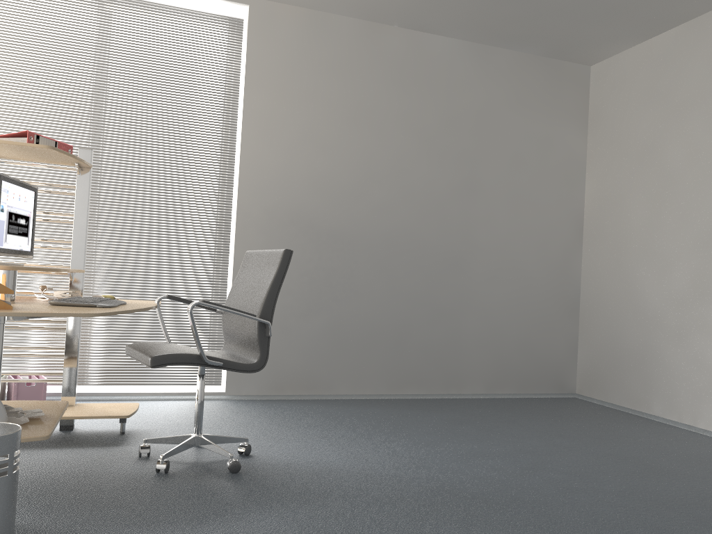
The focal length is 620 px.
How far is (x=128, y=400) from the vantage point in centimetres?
427

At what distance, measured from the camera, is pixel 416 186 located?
16.5 feet

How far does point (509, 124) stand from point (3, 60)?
387cm

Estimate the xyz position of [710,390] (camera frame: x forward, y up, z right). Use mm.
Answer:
(4228, -846, 2429)

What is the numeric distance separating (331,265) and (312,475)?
2164 mm

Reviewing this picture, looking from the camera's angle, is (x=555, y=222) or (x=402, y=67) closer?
(x=402, y=67)

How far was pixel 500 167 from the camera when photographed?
5283mm

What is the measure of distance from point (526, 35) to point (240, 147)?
2.49 metres

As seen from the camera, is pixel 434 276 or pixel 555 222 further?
pixel 555 222

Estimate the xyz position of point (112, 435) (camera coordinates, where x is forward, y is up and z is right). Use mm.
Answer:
(3348, -915, -1319)

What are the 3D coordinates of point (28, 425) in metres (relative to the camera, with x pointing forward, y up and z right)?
(2.38, -0.61, -1.26)

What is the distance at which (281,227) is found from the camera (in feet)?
15.3

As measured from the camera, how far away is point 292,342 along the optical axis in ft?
15.4

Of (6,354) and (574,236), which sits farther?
(574,236)

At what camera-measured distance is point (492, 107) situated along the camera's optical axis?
5265mm

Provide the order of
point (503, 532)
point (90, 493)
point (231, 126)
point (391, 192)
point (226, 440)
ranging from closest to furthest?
point (503, 532) < point (90, 493) < point (226, 440) < point (231, 126) < point (391, 192)

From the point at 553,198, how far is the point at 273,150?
2523mm

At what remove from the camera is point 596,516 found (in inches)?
99.4

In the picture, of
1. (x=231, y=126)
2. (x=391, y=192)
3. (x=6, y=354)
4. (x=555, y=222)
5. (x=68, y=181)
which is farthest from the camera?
(x=555, y=222)

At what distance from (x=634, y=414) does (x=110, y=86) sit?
182 inches

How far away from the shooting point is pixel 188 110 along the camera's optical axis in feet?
14.8

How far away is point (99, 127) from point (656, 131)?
418cm

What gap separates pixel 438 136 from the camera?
16.7ft
